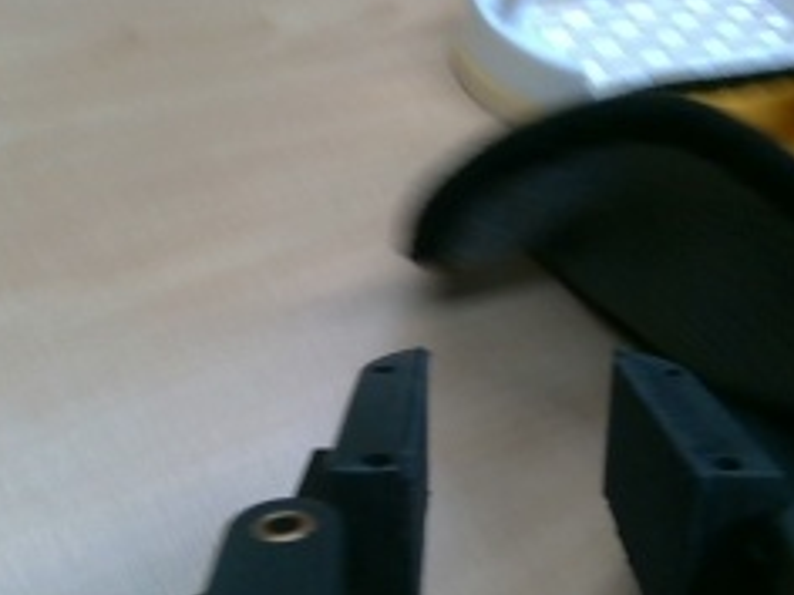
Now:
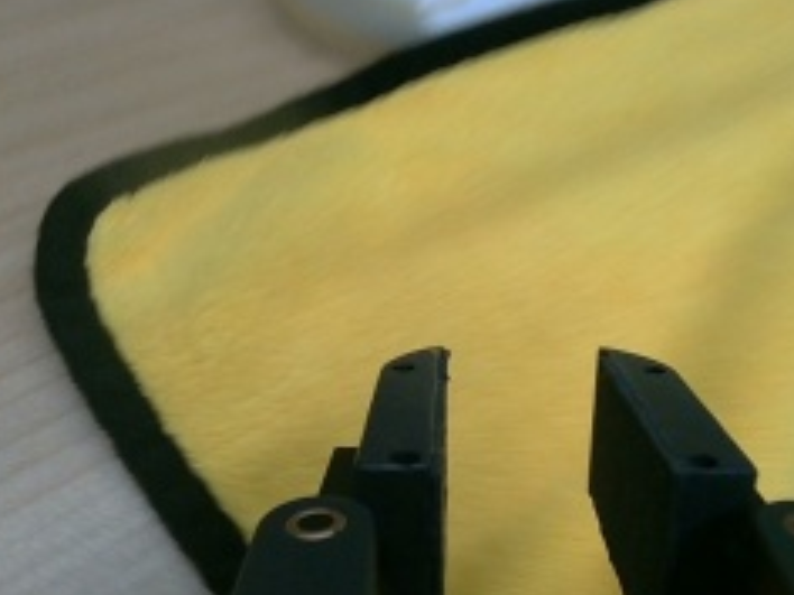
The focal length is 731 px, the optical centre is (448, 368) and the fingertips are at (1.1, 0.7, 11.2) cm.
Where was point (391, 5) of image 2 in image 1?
[561, 75]
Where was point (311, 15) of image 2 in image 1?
[483, 81]
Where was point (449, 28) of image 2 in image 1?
[606, 99]
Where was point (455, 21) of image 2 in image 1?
[616, 90]
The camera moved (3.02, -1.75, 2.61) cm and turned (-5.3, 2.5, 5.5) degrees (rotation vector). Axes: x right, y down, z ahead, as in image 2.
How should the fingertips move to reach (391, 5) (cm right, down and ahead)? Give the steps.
Match in image 1: (561, 75)
Lens distortion: small
Corrected for the turn = (561, 75) rotated by (5.3, -2.5, -5.5) degrees = (500, -13)
Disparity in x = 500 - 391 = 109 px
Pixels from centre = 500 - 448 = 52 px
Depth = (focal length * move right - pixels from centre * move ahead) / disparity = (731 * 3.02 - 52 * 2.61) / 109 = (2207.62 - 135.72) / 109 = 2071.9 / 109 = 19.0 cm
Right of the camera = (x - centre x) * depth / focal length = (391 - 448) * 19.0 / 731 = -1.5 cm
Down from the camera = (y - centre y) * depth / focal length = (5 - 368) * 19.0 / 731 = -9.4 cm
From the fingertips = (right, down, depth) - fingertips = (-1.5, -9.4, 19.0) - (1.1, 0.7, 11.2) = (-2.6, -10.1, 7.8) cm
Between the fingers? no
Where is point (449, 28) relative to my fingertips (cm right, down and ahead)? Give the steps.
Match in image 1: (606, 99)
Lens distortion: small
Corrected for the turn = (606, 99) rotated by (5.3, -2.5, -5.5) degrees = (548, 9)
Disparity in x = 548 - 449 = 99 px
Pixels from centre = 548 - 448 = 100 px
Depth = (focal length * move right - pixels from centre * move ahead) / disparity = (731 * 3.02 - 100 * 2.61) / 99 = (2207.62 - 261) / 99 = 1946.62 / 99 = 19.7 cm
Right of the camera = (x - centre x) * depth / focal length = (449 - 448) * 19.7 / 731 = 0.0 cm
Down from the camera = (y - centre y) * depth / focal length = (28 - 368) * 19.7 / 731 = -9.2 cm
From the fingertips = (right, down, depth) - fingertips = (0.0, -9.2, 19.7) - (1.1, 0.7, 11.2) = (-1.1, -9.9, 8.5) cm
Between the fingers? no
